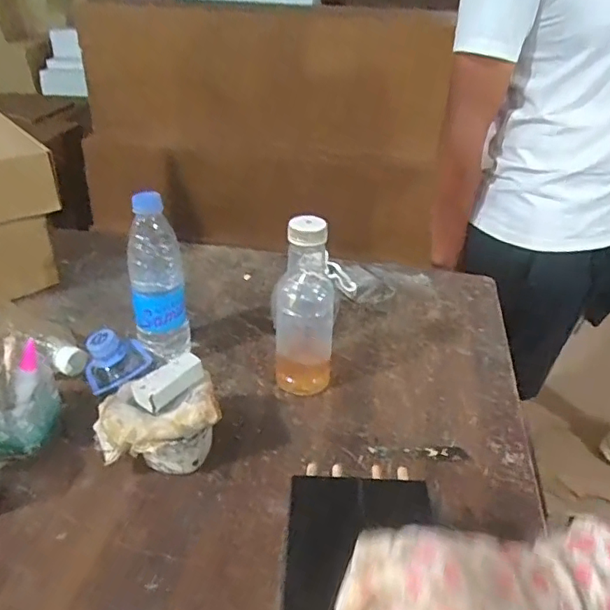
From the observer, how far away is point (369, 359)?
0.709m

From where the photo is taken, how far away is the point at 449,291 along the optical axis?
2.782ft

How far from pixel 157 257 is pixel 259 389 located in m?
0.194

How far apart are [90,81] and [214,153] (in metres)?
0.484

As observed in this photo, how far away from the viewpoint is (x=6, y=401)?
20.94 inches

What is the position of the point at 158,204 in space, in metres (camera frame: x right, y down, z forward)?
(-0.162, -0.111, 0.613)

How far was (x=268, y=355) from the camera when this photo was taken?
702mm

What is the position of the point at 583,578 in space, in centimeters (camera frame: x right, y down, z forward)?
(14.4, 14.2, 28.7)

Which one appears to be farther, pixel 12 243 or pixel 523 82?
pixel 523 82

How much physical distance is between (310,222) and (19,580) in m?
0.407

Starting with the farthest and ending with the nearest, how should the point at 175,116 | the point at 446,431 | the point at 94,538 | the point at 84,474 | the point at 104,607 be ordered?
the point at 175,116 → the point at 446,431 → the point at 84,474 → the point at 94,538 → the point at 104,607

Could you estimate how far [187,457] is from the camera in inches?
21.03

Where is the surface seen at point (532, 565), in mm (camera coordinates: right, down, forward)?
(122, 140, 298)

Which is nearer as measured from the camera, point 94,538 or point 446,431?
point 94,538

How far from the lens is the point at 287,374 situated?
652 mm

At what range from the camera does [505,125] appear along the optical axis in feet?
3.112

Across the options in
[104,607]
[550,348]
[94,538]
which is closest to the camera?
[104,607]

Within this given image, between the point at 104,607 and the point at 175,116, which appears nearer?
the point at 104,607

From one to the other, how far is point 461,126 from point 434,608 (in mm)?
976

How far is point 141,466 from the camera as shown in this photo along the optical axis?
0.552 meters

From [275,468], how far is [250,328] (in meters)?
0.249

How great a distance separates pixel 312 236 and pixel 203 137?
58.17 inches

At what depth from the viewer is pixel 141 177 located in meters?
2.000
